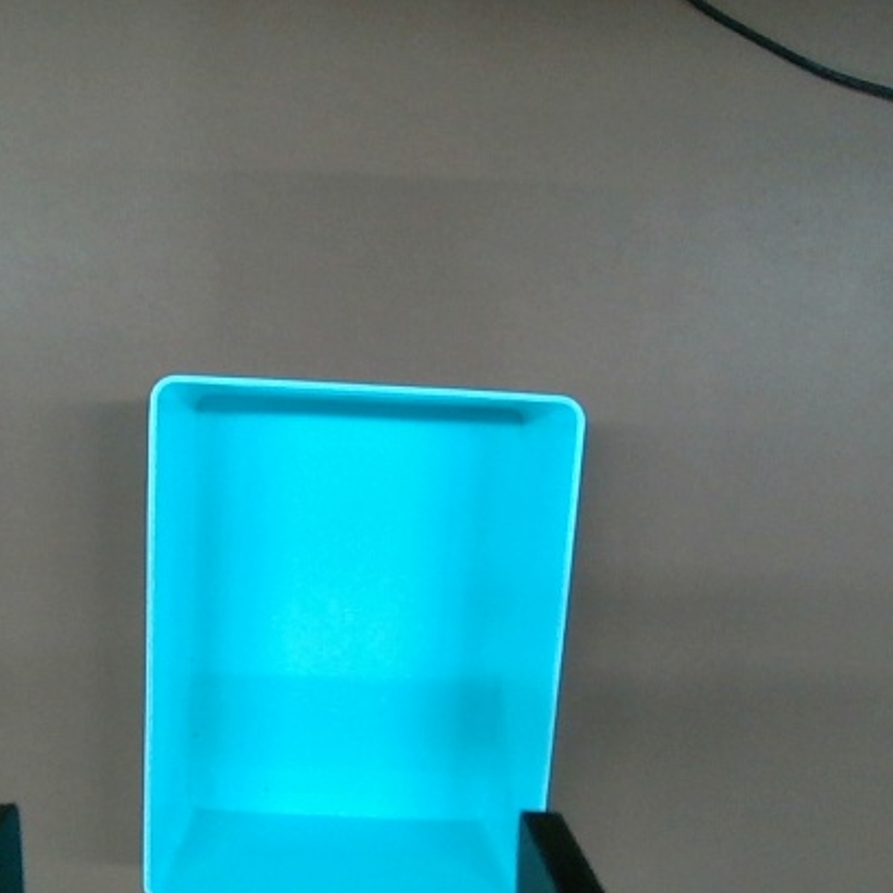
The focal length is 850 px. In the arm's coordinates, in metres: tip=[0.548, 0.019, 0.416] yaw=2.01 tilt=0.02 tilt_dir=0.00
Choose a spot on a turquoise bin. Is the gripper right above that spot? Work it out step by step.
Turquoise bin: pixel (359, 544)
Spot straight below the gripper: (315, 534)
Offset right in the image ≈ 0.028 m
Offset up in the image ≈ -0.006 m
Image right, in the arm's axes = (cos(yaw), sin(yaw)) = (cos(2.01), sin(2.01)) = (-0.425, 0.905)
Image up, in the arm's axes = (-sin(yaw), cos(yaw)) = (-0.905, -0.425)
Move = offset right × image right + offset up × image up = 0.028 × (-0.425, 0.905) + (-0.006) × (-0.905, -0.425) = (-0.006, 0.028) m
Goal = tip + move = (0.548, 0.019) + (-0.006, 0.028) = (0.542, 0.047) m
Length of the move = √((-0.006)² + 0.028²) = 0.029 m
Lined up (within 0.02 m)? 0.029 ≥ 0.02, so no
